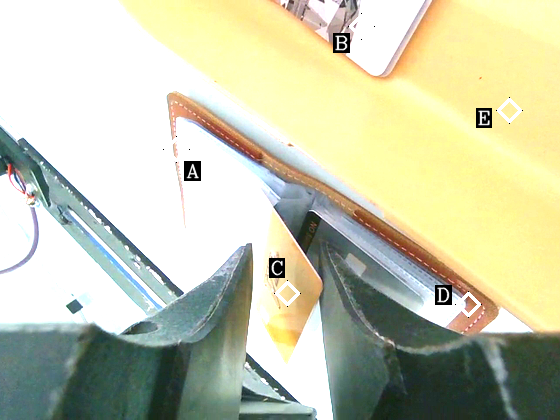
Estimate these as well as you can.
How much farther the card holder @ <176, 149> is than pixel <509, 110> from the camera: 99 millimetres.
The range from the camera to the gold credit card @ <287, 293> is 161 millimetres.
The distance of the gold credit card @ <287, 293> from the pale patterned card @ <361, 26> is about 107 millimetres.
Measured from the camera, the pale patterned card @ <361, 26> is 94 millimetres away.
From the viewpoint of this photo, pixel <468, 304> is 122 millimetres away.
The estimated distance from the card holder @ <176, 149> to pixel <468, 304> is 144 millimetres.
